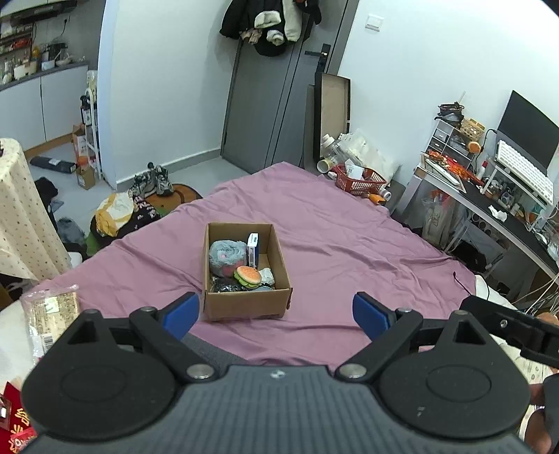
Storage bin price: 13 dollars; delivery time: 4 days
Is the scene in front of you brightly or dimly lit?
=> The scene is brightly lit.
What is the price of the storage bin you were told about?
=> The storage bin costs 13 dollars.
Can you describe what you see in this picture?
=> A black gripper is held over a surface covered with a pink cloth, where an open cardboard box holds several small items, with a cluttered desk and monitor to the right and a grey door behind.
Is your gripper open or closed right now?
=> It is open.
The carton @ (x=252, y=248) from the cardboard box @ (x=246, y=272), distance in centimetres?
=> 5.7 cm
Depth comparison between the carton @ (x=252, y=248) and the basket @ (x=359, y=184): which is farther?
=> the basket
Between the plush toy @ (x=227, y=256) and the surface at (x=372, y=136), what's closest to the camera?
=> the plush toy @ (x=227, y=256)
